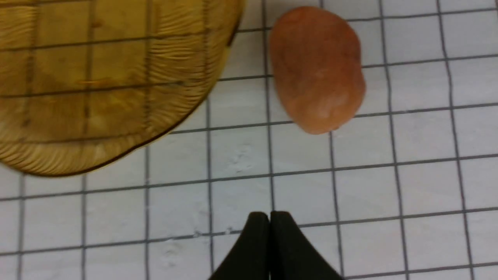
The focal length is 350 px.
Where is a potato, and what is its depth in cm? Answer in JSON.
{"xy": [315, 49], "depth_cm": 23.1}
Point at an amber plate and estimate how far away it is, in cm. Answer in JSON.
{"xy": [97, 95], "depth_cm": 28.1}
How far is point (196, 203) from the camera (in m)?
0.272
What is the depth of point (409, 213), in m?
0.272
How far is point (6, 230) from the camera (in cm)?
26.9
